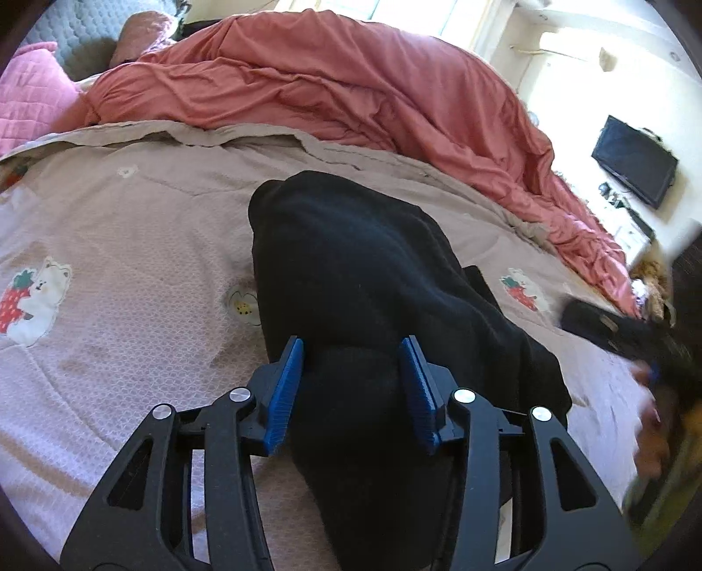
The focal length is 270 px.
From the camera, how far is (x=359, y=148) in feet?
1.548

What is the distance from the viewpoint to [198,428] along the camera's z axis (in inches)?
2.46

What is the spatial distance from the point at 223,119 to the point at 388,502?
0.519 meters

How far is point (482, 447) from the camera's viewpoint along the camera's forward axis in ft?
0.173

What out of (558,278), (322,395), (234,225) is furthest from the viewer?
(558,278)

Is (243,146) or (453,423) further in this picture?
(243,146)

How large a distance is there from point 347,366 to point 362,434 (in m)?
0.031

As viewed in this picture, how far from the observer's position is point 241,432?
0.062 m

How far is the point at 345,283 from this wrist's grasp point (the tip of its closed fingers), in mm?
35

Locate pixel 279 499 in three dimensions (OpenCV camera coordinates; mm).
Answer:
(-34, 105, 95)

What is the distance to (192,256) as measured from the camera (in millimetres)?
194

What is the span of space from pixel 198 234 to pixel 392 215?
16.9 cm

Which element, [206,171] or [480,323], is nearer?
[480,323]

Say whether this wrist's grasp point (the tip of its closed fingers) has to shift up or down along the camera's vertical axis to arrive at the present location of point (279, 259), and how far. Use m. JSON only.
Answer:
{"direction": "up", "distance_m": 0.047}

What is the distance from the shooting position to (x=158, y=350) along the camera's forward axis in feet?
0.428

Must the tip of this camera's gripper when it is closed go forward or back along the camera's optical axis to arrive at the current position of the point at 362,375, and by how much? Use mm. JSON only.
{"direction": "back", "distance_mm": 19}

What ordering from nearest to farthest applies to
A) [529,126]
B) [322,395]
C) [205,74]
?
[322,395], [205,74], [529,126]

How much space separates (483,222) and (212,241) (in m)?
0.494

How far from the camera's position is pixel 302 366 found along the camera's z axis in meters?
0.115

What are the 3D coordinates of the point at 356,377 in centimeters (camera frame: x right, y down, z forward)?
(0.3, 4.1, 11.0)

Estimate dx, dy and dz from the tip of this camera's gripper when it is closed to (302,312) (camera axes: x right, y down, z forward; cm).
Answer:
(-2.3, -1.9, 0.1)

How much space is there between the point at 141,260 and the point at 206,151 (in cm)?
25.5

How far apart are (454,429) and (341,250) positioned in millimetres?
109

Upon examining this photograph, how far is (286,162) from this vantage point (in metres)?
0.368

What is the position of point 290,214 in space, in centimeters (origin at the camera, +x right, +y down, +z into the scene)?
(-3.8, -4.3, 16.7)

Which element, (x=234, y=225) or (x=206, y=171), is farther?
(x=206, y=171)

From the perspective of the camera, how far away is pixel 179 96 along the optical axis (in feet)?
1.035
